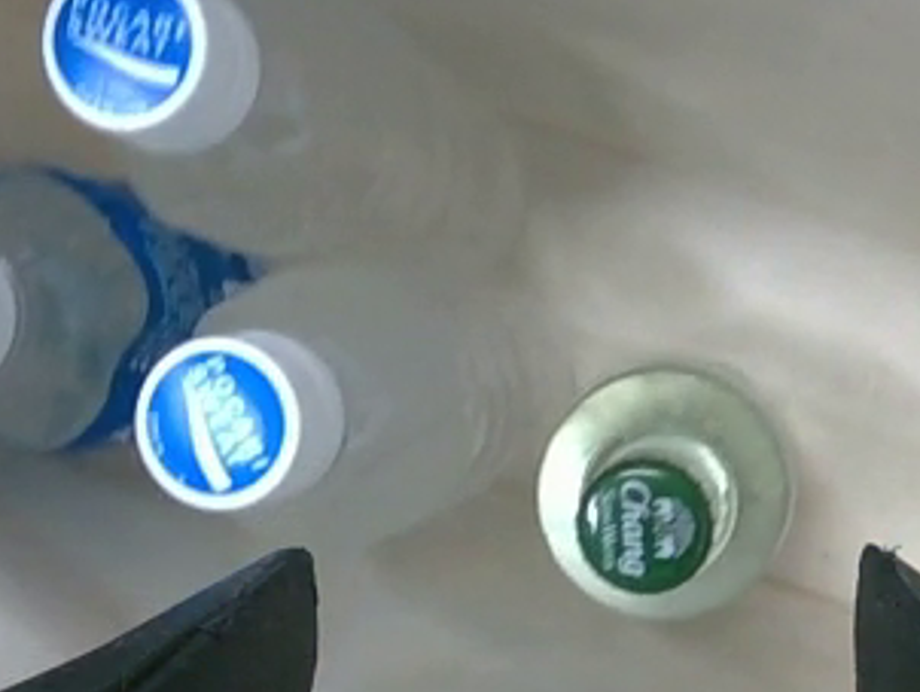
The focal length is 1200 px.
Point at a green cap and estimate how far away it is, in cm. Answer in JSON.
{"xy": [641, 513], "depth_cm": 23.5}
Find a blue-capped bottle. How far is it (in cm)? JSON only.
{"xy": [297, 123], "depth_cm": 24.0}
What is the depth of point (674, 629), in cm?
34.2
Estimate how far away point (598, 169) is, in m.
0.397
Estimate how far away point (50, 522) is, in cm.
25.8
